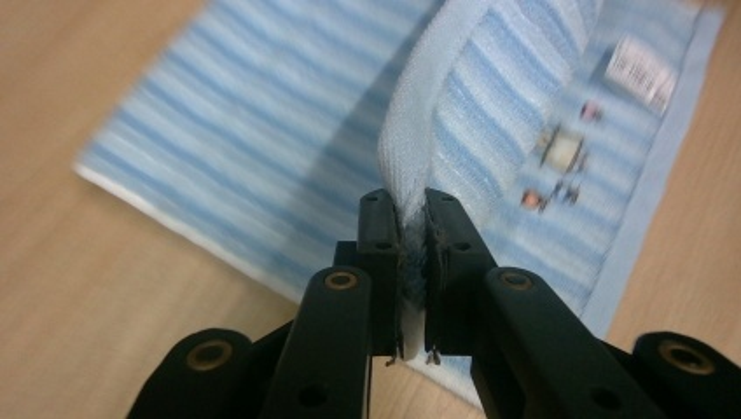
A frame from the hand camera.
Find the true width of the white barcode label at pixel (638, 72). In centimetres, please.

about 4 cm

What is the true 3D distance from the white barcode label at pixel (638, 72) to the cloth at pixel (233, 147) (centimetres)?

about 23 cm

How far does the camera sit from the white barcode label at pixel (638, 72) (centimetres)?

about 22 cm

